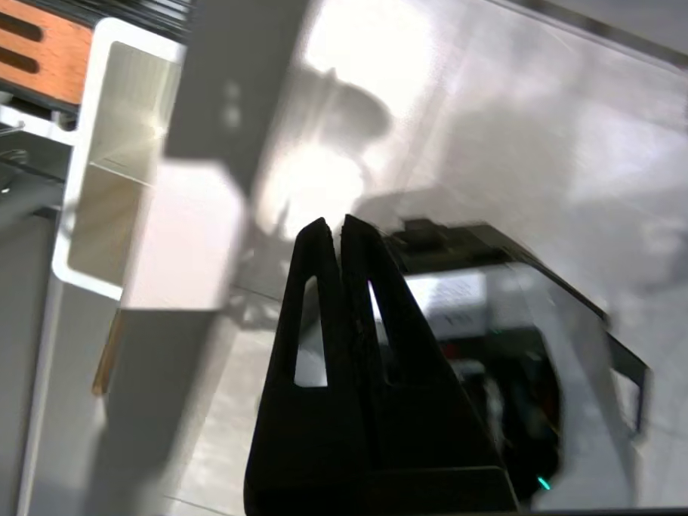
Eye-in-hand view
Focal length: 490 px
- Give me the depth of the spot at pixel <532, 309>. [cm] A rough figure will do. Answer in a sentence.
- The z-distance from the camera to the spot at pixel <532, 309> is 69 centimeters.
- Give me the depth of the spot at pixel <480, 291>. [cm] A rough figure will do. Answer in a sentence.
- The z-distance from the camera to the spot at pixel <480, 291> is 68 centimeters.
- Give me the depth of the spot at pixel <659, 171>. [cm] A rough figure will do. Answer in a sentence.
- The z-distance from the camera to the spot at pixel <659, 171> is 88 centimeters.
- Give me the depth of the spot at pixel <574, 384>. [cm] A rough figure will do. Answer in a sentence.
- The z-distance from the camera to the spot at pixel <574, 384> is 72 centimeters.
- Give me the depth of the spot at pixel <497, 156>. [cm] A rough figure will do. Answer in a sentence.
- The z-distance from the camera to the spot at pixel <497, 156> is 88 centimeters.
